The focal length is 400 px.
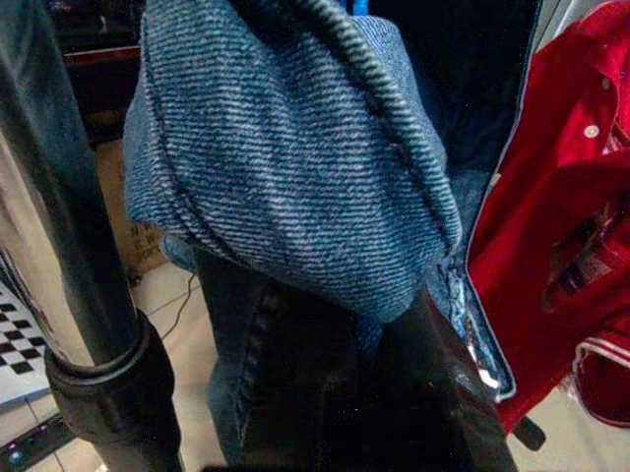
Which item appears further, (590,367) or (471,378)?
(590,367)

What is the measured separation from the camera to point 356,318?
0.07 metres

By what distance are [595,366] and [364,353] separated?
1.151 ft

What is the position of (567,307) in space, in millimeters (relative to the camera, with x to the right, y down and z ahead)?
(244, 72, 392)

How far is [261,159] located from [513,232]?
47.6cm

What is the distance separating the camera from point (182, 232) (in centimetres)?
6.0

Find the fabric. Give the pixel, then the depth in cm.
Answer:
[295, 166], 5.7 cm

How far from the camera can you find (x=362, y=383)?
6.7 centimetres

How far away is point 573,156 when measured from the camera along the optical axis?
0.41 m

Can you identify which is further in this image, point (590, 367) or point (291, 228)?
point (590, 367)

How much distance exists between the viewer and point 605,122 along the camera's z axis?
0.39 meters

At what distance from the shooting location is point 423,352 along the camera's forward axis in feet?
0.20

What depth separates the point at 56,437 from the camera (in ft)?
2.54

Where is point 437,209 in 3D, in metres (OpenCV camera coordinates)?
(0.017, -0.004, 0.058)

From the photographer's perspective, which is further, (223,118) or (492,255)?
(492,255)

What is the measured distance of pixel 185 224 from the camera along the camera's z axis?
59 millimetres

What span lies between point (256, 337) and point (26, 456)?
3.112 ft
